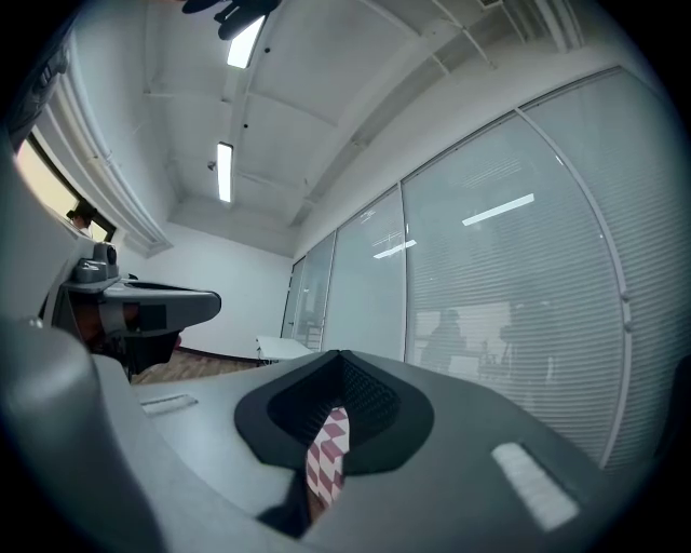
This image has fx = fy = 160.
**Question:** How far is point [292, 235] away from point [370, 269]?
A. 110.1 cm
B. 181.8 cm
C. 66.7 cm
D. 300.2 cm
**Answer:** D

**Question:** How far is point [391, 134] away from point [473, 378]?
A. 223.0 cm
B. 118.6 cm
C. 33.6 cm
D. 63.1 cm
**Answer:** A

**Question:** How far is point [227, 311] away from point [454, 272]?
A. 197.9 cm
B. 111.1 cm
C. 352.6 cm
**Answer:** C

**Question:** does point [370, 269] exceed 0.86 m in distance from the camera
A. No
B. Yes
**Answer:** B

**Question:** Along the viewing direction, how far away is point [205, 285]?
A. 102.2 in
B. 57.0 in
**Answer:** A

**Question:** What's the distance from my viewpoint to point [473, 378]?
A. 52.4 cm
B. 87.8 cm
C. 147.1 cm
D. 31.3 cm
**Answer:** A

